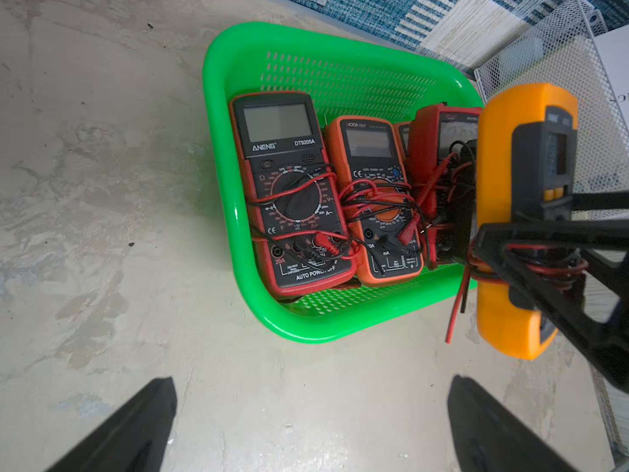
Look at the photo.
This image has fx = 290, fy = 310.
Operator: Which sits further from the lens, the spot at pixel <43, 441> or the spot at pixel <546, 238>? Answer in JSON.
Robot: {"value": "spot at pixel <43, 441>"}
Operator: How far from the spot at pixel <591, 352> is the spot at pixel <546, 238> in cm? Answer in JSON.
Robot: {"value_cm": 5.2}
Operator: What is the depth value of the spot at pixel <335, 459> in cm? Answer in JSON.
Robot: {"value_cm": 30.5}
